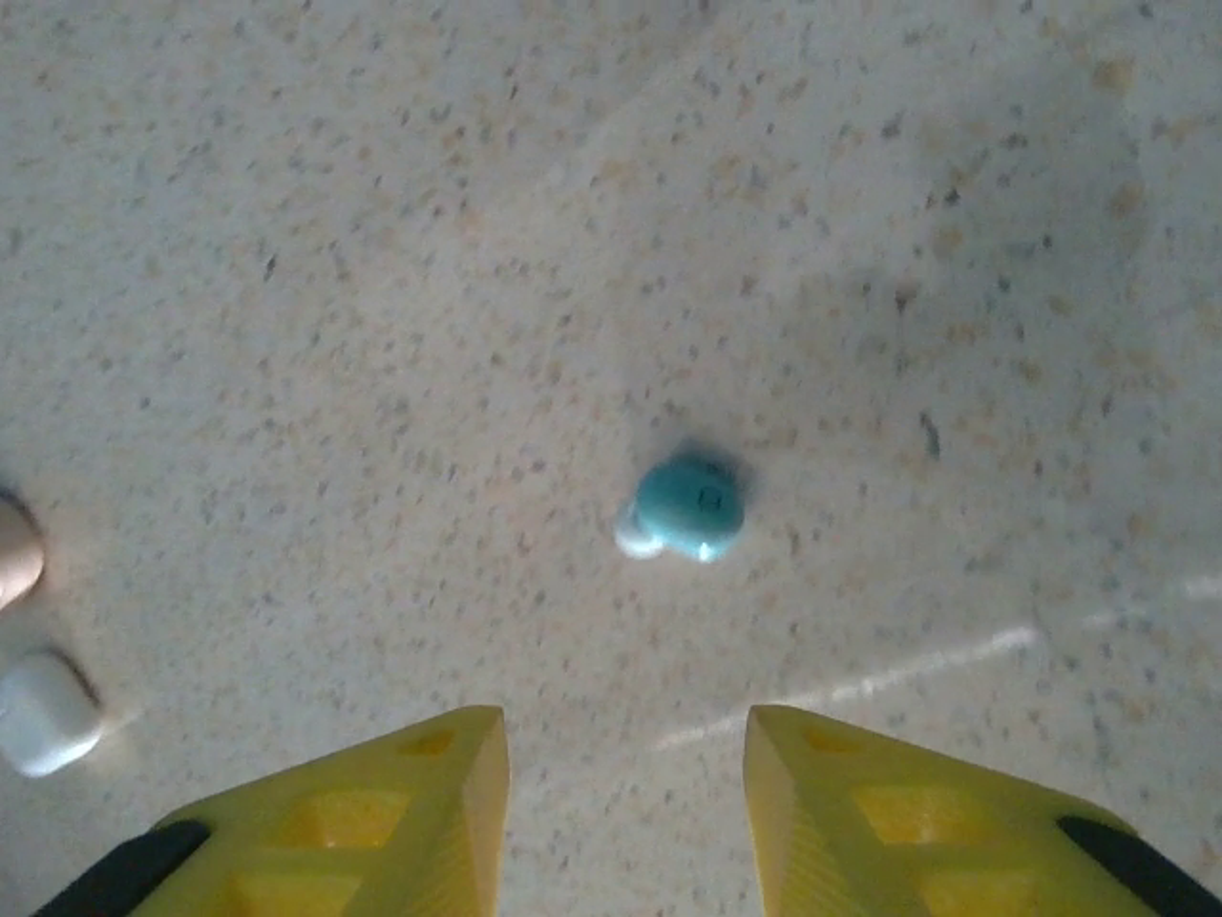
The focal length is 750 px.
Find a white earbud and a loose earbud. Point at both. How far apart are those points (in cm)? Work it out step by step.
White earbud: at (42, 713), depth ≈ 28.3 cm
Loose earbud: at (684, 511), depth ≈ 13.8 cm
Difference across the image ≈ 24.7 cm
Depth difference = 28.3 - 13.8 = 14.5 cm
Straight-line distance = √(difference across the image² + depth difference²) = √(24.7² + 14.5²) = 28.6 cm
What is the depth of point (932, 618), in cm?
13.8
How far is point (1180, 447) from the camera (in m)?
0.112
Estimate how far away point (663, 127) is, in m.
0.128
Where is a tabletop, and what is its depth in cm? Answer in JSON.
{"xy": [382, 230], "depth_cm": 16.1}
